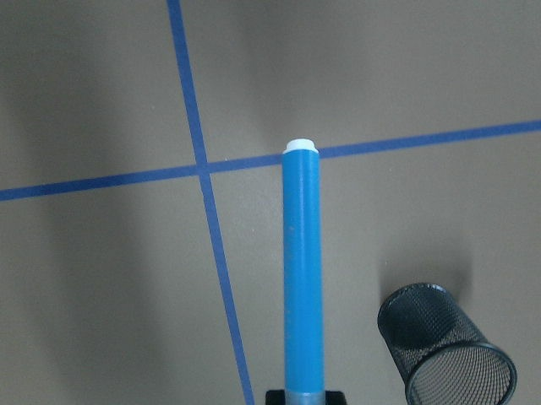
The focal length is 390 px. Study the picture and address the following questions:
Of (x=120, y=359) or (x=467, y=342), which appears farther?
(x=120, y=359)

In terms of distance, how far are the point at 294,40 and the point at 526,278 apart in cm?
33.7

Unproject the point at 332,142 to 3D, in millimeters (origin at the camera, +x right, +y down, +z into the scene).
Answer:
(55, -53, 350)

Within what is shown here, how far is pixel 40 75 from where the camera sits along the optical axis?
0.319 metres

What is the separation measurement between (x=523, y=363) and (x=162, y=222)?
434 millimetres

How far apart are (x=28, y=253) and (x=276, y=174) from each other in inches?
9.88

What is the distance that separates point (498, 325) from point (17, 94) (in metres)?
0.523

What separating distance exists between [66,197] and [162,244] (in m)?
0.096

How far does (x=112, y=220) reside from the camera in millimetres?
366

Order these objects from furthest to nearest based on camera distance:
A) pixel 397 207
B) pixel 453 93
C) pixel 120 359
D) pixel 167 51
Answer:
pixel 120 359 → pixel 397 207 → pixel 453 93 → pixel 167 51

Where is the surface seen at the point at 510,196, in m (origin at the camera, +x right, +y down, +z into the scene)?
(0.230, -0.005, 0.374)

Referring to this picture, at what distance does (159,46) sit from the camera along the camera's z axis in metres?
0.316

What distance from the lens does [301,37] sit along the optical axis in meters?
0.318

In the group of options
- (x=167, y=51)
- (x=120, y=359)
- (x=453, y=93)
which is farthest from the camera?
(x=120, y=359)

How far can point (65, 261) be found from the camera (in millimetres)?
379

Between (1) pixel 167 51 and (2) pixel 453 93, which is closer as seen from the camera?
(1) pixel 167 51

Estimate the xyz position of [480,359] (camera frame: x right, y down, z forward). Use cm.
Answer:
(18.9, 14.3, 35.0)

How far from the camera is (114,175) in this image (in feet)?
1.154

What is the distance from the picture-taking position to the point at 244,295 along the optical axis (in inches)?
15.73

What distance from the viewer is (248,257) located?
0.385m

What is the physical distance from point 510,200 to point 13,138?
45.9 centimetres

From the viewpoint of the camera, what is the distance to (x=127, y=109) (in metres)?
0.332

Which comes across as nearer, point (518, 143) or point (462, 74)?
point (462, 74)
